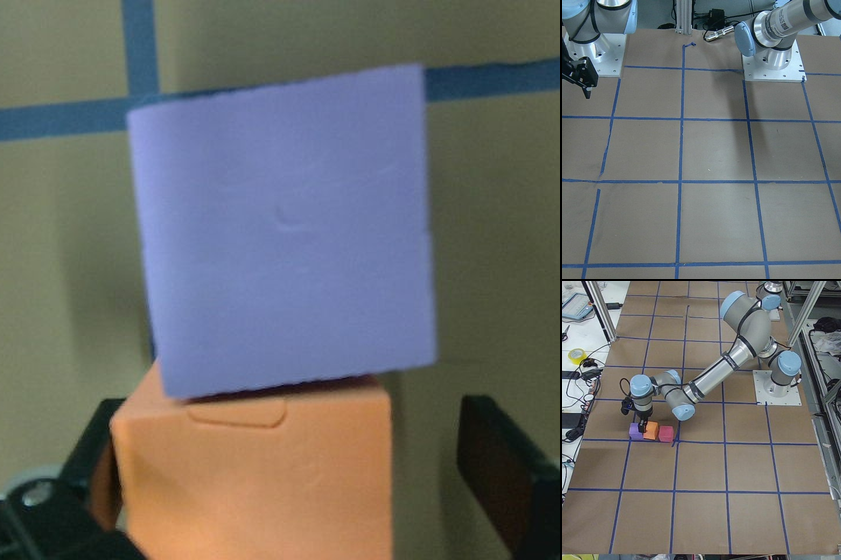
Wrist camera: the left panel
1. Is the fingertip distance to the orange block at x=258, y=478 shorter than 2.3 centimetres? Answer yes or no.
no
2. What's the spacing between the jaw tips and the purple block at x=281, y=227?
The gap is 2.7 inches.
